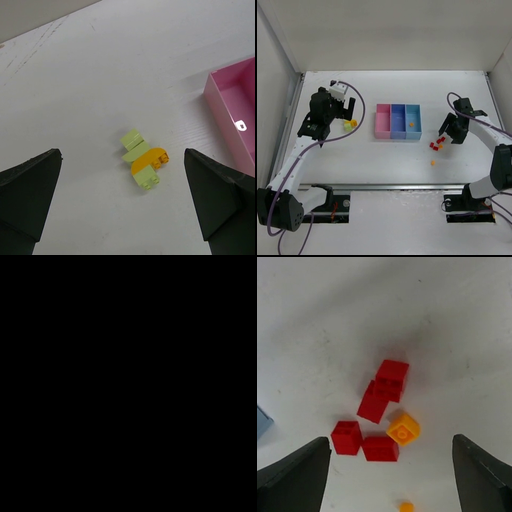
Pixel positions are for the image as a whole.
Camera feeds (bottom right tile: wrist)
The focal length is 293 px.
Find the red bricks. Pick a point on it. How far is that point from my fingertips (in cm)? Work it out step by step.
Where the fingertips would meet: at (390, 441), depth ≈ 14.9 cm
Red bricks: at (373, 402), depth ≈ 17.9 cm
Ahead = object depth - fingertip depth = 17.9 - 14.9 = 3.0 cm
Right of the fingertips ≈ -1.2 cm
Down from the fingertips ≈ -2.0 cm
Distance = sqrt(ahead^2 + right^2 + down^2) = sqrt(3.0^2 + (-1.2)^2 + (-2.0)^2) = 3.8 cm
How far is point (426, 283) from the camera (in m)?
0.147
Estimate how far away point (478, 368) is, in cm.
16.8
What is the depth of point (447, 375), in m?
0.175
